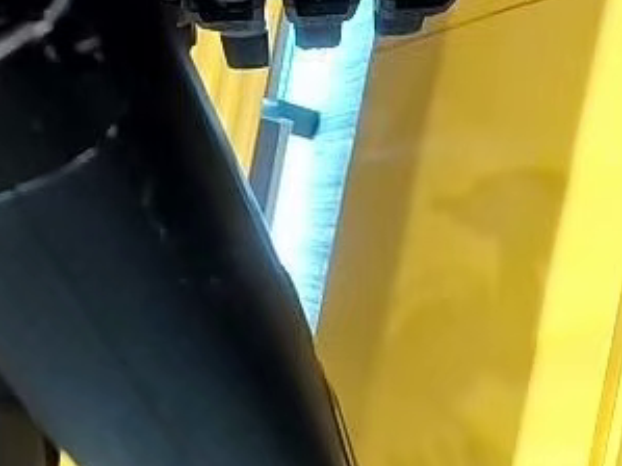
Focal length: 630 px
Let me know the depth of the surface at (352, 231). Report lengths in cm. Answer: approximately 84.6 cm
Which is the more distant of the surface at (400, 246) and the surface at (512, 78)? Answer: the surface at (400, 246)
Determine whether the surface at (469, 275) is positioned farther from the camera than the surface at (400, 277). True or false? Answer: false
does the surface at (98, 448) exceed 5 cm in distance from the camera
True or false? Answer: true
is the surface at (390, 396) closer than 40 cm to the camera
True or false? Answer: false
